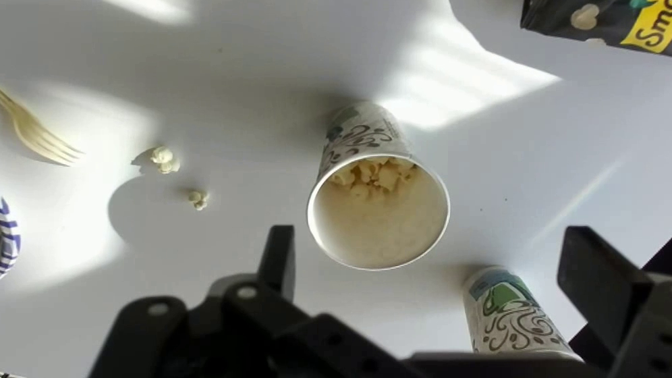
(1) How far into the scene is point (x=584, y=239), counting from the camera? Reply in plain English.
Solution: Estimated at 0.146 m.
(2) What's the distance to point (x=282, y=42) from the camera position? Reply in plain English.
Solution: Somewhere near 0.359 m.
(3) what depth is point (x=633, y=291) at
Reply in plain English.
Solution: Looks like 0.125 m.
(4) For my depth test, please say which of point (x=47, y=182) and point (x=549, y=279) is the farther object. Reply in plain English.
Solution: point (x=549, y=279)
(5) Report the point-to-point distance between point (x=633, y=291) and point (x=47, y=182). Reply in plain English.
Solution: About 0.431 m.
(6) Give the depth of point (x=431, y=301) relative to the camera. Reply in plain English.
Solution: Roughly 0.512 m.
